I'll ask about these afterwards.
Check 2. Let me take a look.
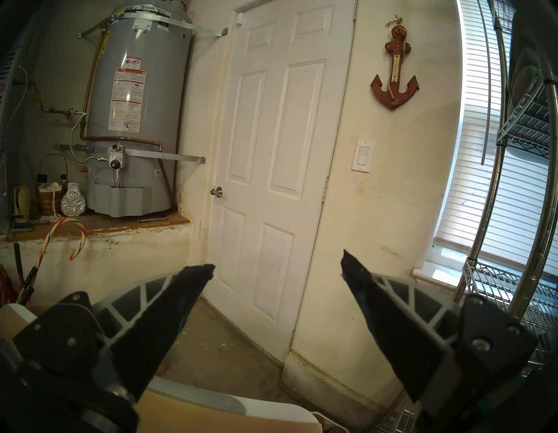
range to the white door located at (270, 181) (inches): 43.8
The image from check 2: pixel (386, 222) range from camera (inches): 28.6
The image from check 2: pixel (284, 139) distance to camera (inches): 40.9
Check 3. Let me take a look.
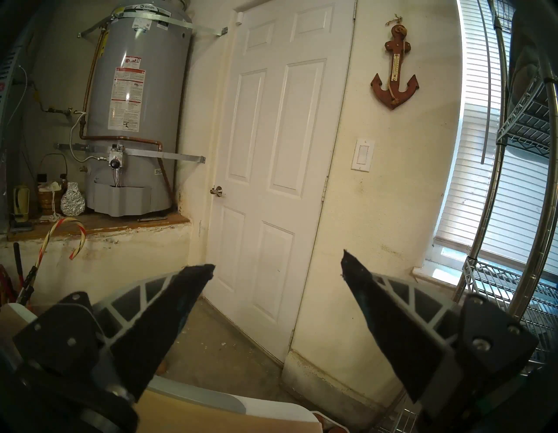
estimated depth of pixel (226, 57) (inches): 49.4
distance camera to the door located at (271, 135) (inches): 42.7
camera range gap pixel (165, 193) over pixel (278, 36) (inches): 19.9
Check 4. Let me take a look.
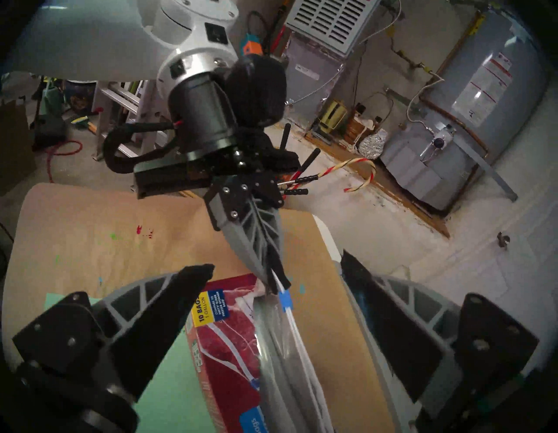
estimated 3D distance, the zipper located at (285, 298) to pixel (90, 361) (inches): 5.3
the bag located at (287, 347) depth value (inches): 5.9
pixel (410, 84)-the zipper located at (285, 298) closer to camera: zipper located at (285, 298)
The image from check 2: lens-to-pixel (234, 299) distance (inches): 54.4
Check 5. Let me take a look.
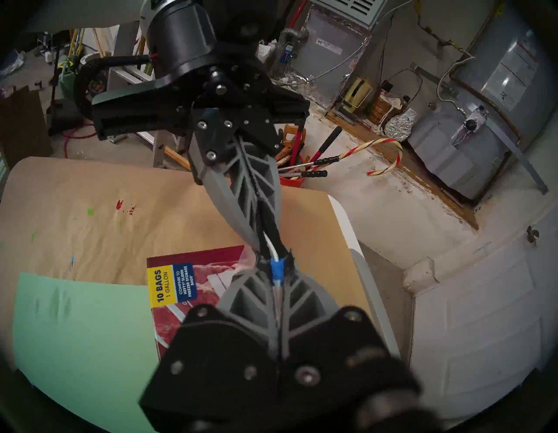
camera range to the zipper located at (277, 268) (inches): 4.5
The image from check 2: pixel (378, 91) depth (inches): 27.0
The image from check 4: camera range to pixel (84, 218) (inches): 9.0
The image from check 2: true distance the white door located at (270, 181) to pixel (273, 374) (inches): 42.6
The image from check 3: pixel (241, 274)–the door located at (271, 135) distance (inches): 33.0
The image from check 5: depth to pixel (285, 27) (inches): 49.1
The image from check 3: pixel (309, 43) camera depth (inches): 35.5
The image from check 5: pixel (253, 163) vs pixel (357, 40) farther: pixel (357, 40)
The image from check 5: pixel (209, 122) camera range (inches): 5.2
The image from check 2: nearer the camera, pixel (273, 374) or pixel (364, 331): pixel (364, 331)
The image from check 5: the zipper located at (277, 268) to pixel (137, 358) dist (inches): 6.2
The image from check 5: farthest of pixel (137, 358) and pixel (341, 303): pixel (341, 303)
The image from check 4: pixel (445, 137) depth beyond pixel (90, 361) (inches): 37.9
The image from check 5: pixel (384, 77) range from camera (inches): 52.8
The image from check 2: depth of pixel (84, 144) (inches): 45.9
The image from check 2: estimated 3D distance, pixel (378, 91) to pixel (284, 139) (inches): 18.7
